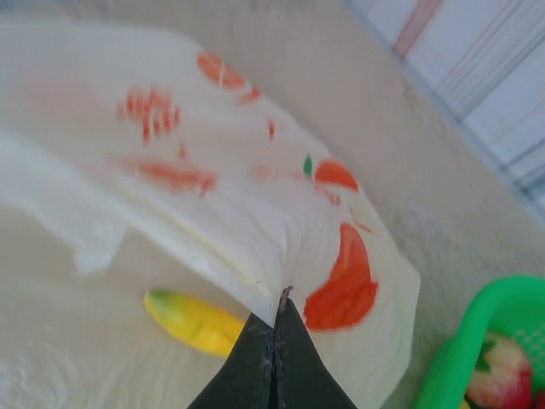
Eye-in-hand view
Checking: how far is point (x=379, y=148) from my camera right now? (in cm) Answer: 40.4 cm
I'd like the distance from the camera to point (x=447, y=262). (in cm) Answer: 35.0 cm
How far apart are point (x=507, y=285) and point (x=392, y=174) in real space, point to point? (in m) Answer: 0.177 m
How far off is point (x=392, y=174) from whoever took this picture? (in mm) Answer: 390 mm
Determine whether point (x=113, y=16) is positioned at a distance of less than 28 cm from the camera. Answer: no
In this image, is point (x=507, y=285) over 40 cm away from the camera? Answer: no
